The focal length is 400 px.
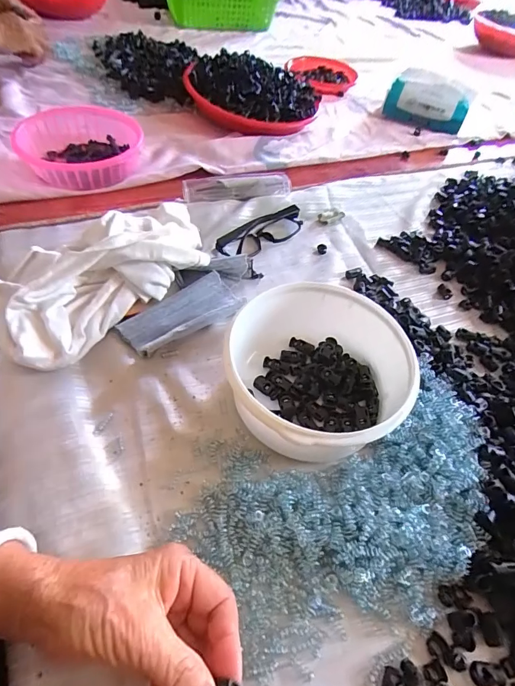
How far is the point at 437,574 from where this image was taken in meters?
0.29

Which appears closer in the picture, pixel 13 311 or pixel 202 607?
pixel 202 607

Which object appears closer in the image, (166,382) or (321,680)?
(321,680)

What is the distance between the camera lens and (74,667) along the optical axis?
0.823 ft

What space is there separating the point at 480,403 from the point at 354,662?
0.24m

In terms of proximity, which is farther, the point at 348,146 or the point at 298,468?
the point at 348,146

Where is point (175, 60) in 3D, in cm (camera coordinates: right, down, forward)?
(-18.9, -65.2, 91.8)

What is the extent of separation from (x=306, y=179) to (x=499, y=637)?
2.072ft

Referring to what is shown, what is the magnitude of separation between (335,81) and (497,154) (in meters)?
0.42

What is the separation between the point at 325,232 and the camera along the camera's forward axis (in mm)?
563

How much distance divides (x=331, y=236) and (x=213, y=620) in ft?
1.54

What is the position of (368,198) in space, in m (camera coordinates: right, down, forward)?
(0.173, -0.226, 0.622)

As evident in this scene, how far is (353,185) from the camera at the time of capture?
2.087ft

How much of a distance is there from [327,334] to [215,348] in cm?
11.7

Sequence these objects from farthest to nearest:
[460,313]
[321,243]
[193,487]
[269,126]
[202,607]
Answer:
[269,126]
[321,243]
[460,313]
[193,487]
[202,607]

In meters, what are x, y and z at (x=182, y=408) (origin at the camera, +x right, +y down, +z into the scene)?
(-0.070, 0.062, 0.374)

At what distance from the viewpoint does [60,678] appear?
9.76 inches

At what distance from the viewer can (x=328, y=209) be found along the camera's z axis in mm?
586

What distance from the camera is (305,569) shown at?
0.957 ft

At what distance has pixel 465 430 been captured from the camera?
35.1cm

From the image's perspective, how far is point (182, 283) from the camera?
45.4cm

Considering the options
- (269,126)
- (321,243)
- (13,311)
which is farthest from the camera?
(269,126)

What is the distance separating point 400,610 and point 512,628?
0.08m
